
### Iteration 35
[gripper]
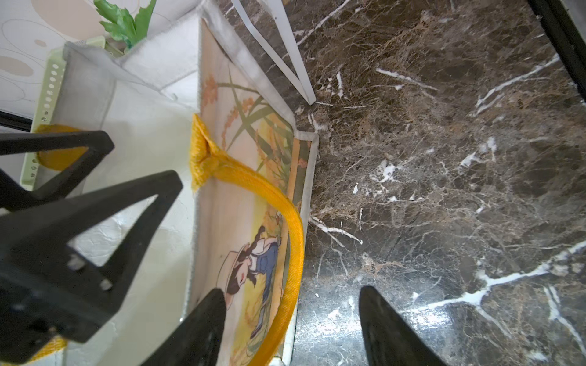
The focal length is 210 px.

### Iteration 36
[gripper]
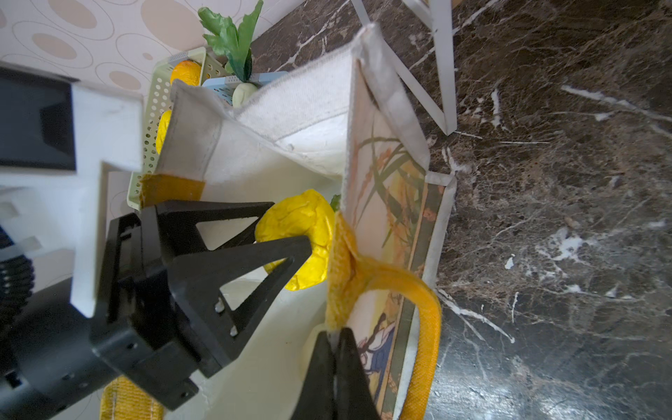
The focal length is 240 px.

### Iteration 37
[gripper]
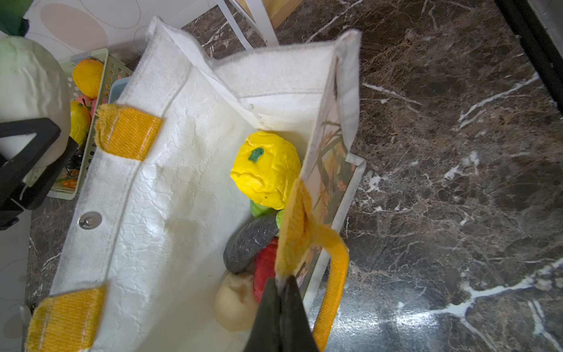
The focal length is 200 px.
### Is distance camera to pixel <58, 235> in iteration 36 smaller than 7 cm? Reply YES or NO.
NO

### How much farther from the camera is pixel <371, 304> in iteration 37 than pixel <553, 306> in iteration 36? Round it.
4 cm

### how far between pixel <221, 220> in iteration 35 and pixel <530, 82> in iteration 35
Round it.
approx. 37 cm

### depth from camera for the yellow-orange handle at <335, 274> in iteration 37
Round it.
approx. 12 cm

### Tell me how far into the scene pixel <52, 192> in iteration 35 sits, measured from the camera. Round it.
approx. 16 cm

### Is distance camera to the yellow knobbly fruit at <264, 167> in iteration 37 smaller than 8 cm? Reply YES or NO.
NO

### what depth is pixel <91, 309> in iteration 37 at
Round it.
approx. 16 cm

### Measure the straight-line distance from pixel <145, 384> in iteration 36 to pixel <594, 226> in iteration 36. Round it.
approx. 33 cm

